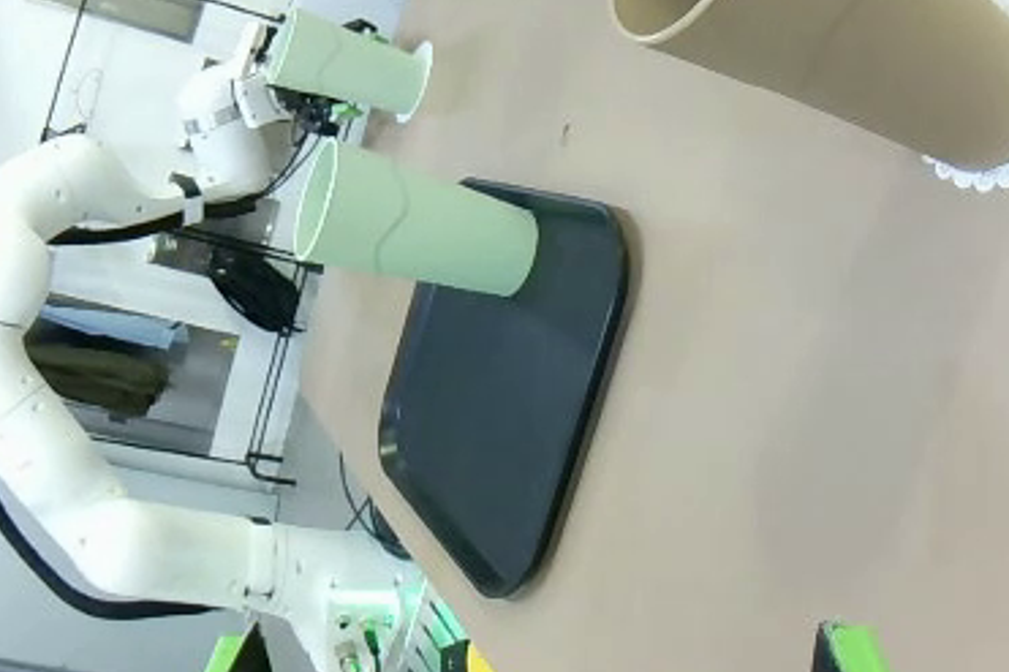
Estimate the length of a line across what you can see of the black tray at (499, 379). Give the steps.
Physical size ≈ 26.5 cm
Edges: (446, 548), (552, 194)
Size in the image = √((552 − 446)² + (548 − 194)²) = 370 px
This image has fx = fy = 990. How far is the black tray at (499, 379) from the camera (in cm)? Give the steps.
Depth = focal length × physical size ÷ size in the image = 990 × 26.5 ÷ 370 = 70.9 cm
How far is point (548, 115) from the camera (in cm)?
73.2
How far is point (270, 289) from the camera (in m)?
4.273
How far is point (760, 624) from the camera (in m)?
0.425
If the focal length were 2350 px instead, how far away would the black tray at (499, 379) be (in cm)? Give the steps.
Depth = focal length × physical size ÷ size in the image = 2350 × 26.5 ÷ 370 = 168.3 cm
